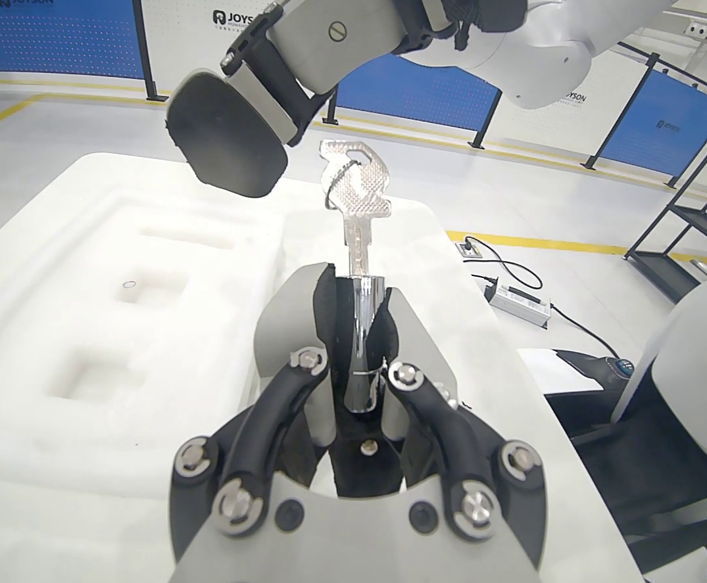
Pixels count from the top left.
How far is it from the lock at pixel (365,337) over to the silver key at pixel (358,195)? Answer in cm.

About 5.4 cm

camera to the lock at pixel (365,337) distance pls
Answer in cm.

About 10.9 cm

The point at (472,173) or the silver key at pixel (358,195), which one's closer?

The silver key at pixel (358,195)

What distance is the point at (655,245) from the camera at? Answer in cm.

About 215.6 cm

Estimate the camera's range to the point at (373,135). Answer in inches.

About 108.7 in

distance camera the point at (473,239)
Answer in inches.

About 69.2 in

